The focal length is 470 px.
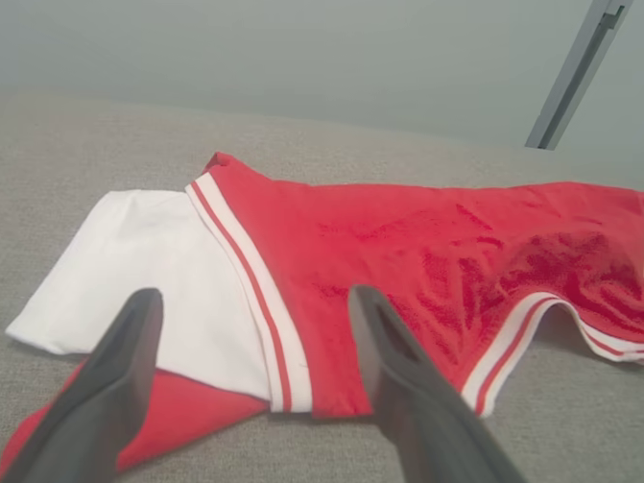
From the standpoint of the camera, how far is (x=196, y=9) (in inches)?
26.47

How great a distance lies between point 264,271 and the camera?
0.780ft

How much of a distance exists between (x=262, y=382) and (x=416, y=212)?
0.15 m

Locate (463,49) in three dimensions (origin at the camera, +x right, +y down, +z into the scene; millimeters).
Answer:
(221, -304, 777)

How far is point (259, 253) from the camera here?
0.25 meters

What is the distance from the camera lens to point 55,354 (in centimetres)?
19.3

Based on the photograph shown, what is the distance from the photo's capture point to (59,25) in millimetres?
650

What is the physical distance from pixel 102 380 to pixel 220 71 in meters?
0.73

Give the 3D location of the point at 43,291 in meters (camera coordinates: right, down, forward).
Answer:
(-0.129, 0.024, 0.208)

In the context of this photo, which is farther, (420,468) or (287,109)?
(287,109)

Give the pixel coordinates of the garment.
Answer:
[417,254]

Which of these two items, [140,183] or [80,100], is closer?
[140,183]

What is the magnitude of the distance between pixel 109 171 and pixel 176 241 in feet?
0.34

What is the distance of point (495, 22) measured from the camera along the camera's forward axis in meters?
0.76

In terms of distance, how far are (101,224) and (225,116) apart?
8.43 inches

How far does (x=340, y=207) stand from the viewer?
11.45 inches

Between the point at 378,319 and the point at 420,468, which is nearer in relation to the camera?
the point at 420,468

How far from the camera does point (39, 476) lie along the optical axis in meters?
0.06
